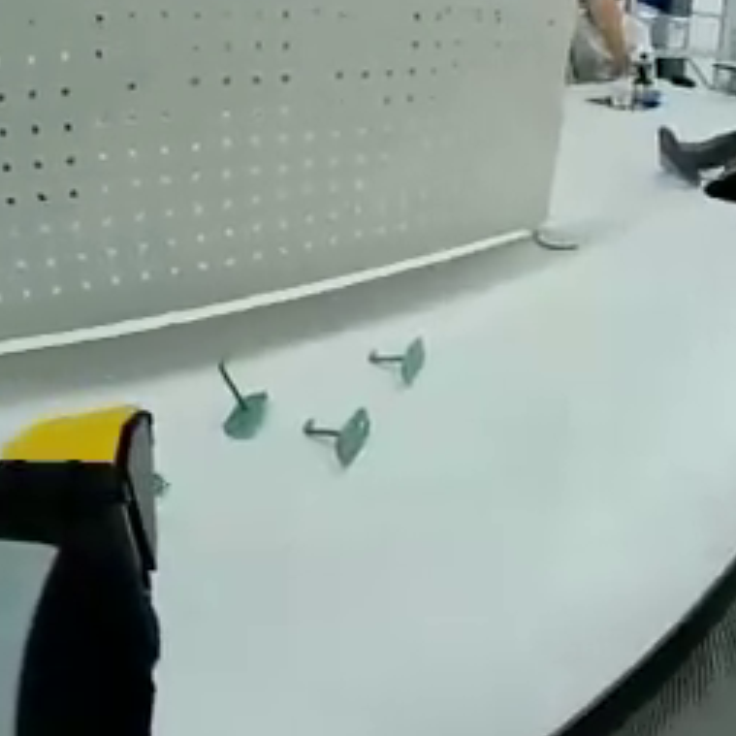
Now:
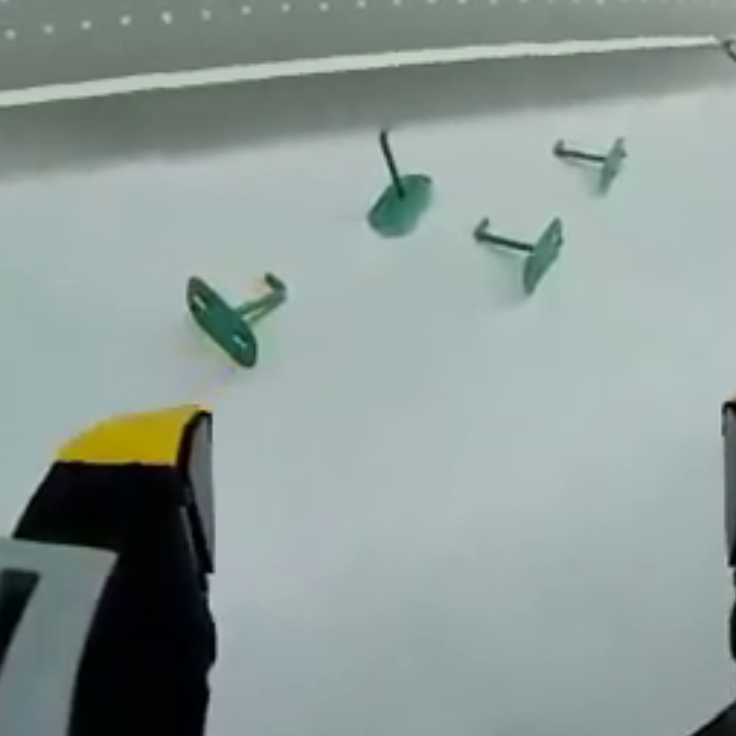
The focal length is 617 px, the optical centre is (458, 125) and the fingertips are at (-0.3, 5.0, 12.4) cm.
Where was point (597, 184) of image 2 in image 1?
[402, 379]
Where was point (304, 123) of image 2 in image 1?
[170, 362]
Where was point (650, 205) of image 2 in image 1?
[457, 388]
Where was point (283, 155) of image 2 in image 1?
[158, 387]
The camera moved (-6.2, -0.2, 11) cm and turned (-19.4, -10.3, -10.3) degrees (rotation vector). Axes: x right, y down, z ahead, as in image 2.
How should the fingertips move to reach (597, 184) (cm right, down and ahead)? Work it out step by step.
In image 1: (402, 379)
Lens distortion: too large to triangulate
Depth by eye ≈ 36.7 cm
Right of the camera ≈ 8.4 cm
Down from the camera ≈ 3.6 cm
From the fingertips = (right, down, depth) − fingertips = (8.4, 3.6, 36.7) − (-0.3, 5.0, 12.4) = (8.7, -1.4, 24.3) cm
Between the fingers? no
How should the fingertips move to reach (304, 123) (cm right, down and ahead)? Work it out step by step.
In image 1: (170, 362)
Lens distortion: too large to triangulate
Depth by eye ≈ 36.6 cm
Right of the camera ≈ -9.4 cm
Down from the camera ≈ -0.1 cm
From the fingertips = (right, down, depth) − fingertips = (-9.4, -0.1, 36.6) − (-0.3, 5.0, 12.4) = (-9.1, -5.1, 24.2) cm
Between the fingers? no
